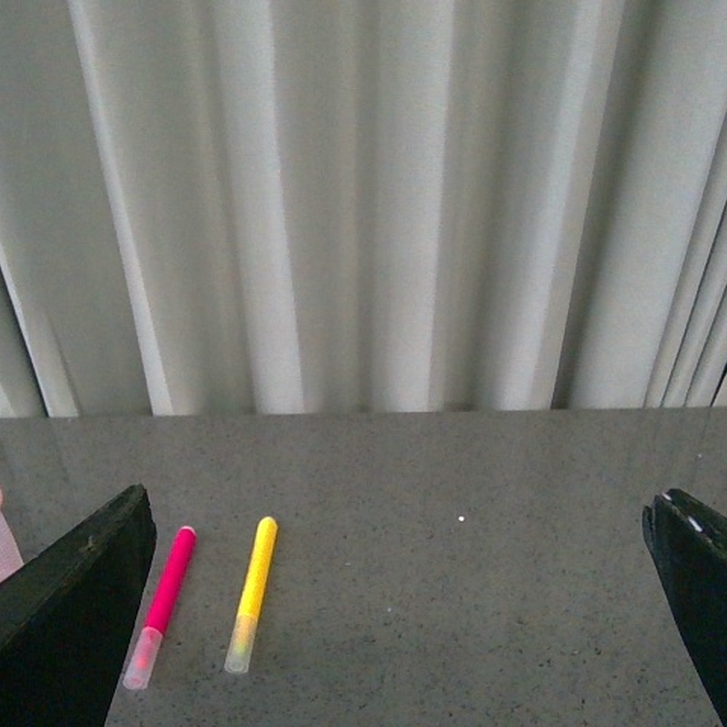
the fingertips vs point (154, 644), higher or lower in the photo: Higher.
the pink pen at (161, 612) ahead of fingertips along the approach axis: 203 mm.
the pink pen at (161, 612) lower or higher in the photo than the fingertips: Lower.
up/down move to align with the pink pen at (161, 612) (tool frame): Down: 287 mm.
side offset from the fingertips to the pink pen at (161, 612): Left: 135 mm.
